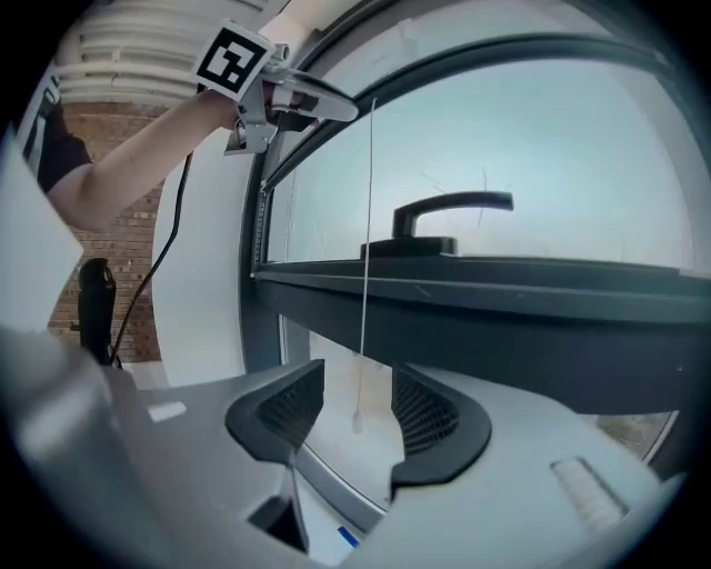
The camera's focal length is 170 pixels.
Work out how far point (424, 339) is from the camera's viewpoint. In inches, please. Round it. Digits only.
5
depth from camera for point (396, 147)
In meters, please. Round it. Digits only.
0.22
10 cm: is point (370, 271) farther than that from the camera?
Yes
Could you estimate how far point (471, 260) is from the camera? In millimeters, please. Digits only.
107
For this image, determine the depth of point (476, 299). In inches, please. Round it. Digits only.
4
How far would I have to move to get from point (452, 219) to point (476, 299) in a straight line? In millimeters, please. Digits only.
113
